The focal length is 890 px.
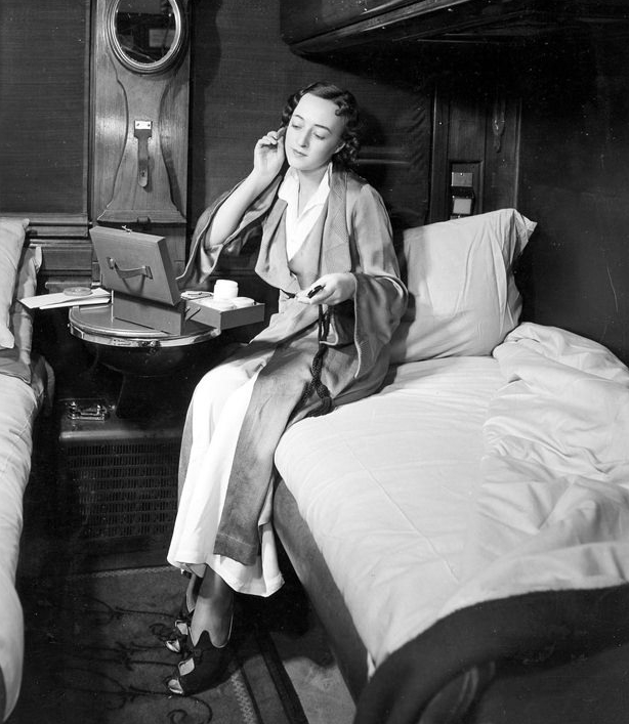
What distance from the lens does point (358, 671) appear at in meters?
1.35

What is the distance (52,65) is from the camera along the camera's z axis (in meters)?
2.27

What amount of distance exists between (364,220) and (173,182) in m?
0.62

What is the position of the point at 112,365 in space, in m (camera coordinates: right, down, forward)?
(-0.50, 0.01, 2.21)

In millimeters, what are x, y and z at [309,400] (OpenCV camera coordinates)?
(-10, 88, 2006)

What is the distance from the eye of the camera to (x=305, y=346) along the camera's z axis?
2129 millimetres

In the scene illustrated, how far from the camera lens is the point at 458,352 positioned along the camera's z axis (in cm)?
241

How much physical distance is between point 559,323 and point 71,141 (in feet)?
4.50

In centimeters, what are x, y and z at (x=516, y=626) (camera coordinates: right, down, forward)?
(24, 31, 105)

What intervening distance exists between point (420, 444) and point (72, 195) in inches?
49.6

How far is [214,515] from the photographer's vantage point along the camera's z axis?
192 centimetres

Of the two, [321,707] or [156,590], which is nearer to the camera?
[321,707]

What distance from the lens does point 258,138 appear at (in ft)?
8.51

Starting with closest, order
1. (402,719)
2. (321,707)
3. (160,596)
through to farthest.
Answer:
1. (402,719)
2. (321,707)
3. (160,596)

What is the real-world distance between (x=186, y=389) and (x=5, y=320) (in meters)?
0.56

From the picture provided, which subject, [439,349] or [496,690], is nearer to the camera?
[496,690]

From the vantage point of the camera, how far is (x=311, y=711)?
71.1 inches

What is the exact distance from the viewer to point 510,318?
242cm

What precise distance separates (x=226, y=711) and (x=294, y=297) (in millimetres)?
980

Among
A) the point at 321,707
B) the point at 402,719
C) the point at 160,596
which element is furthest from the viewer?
the point at 160,596

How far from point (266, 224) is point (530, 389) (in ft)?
2.67

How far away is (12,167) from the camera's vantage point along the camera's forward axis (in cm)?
230

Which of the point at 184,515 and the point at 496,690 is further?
the point at 184,515
